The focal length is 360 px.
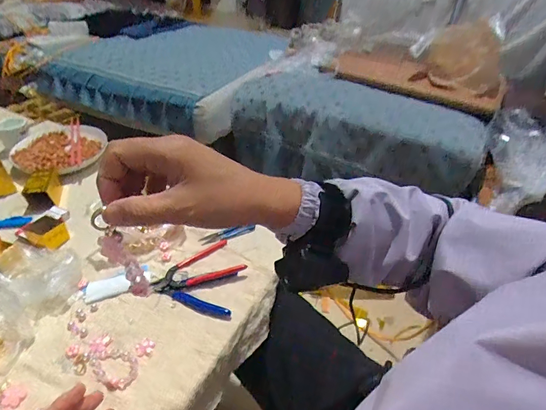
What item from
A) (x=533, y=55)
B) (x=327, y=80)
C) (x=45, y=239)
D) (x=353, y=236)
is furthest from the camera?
(x=533, y=55)

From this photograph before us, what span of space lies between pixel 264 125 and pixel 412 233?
99.5cm

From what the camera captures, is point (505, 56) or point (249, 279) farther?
point (505, 56)

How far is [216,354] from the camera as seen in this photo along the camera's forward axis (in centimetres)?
45.8

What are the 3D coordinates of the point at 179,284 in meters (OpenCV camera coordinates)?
(-0.138, 0.118, 0.527)

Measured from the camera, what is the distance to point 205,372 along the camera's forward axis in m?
0.44

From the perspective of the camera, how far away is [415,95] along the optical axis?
1222 millimetres

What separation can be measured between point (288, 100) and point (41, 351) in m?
1.05

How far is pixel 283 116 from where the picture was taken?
3.980 ft

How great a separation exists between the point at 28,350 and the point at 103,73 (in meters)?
1.20

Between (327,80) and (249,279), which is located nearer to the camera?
(249,279)

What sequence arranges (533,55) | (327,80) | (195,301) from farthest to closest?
(533,55)
(327,80)
(195,301)

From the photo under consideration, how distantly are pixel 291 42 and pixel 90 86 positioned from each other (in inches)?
32.45

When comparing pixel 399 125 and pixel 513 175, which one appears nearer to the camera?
pixel 513 175

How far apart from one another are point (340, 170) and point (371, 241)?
40.86 inches

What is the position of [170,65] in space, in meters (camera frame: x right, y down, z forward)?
(-0.408, -0.556, 1.418)

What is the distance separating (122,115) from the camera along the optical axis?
135.7cm

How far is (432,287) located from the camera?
1.086 ft

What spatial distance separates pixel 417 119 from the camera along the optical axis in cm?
115.6

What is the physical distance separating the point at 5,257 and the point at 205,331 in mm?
315

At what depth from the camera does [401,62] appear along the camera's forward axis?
1.68 m

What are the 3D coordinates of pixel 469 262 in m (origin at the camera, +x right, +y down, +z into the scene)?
(0.160, 0.047, 0.297)

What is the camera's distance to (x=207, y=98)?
1206 millimetres
